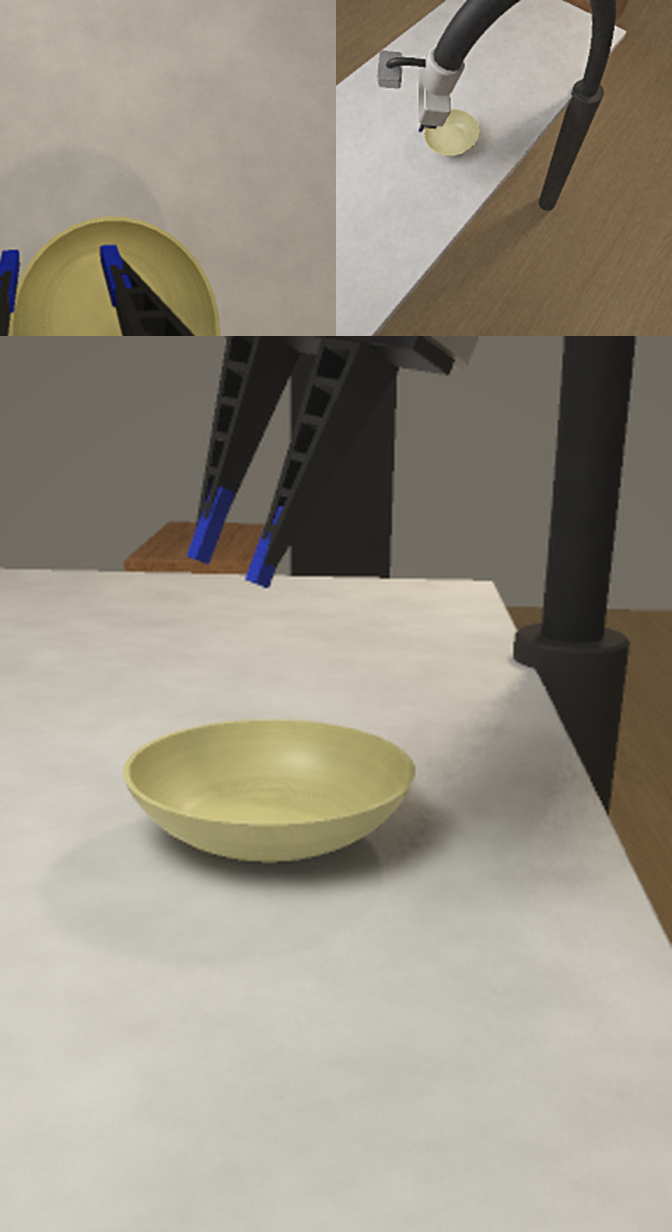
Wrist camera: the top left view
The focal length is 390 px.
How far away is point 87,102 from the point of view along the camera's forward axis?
322 mm

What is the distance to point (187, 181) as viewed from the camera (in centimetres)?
34.3

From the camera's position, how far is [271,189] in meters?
0.368

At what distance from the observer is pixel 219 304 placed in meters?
0.338

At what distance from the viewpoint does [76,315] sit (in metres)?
0.293

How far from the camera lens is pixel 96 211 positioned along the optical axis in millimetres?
313
